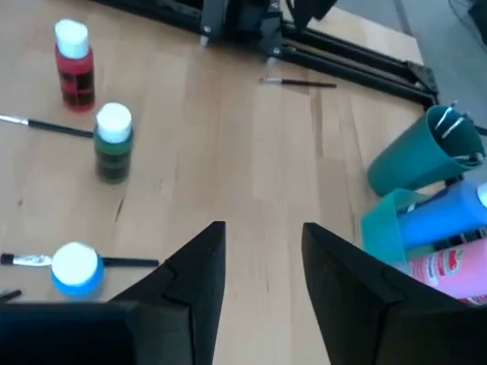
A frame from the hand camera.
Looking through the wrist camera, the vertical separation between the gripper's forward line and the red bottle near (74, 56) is 6 centimeters up.
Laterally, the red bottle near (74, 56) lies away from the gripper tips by 16 centimeters to the left.
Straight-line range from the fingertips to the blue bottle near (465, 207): 29 centimeters.
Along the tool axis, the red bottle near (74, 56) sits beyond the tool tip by 23 centimeters.
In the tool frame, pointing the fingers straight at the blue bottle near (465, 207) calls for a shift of 21 centimeters to the right and 8 centimeters down.
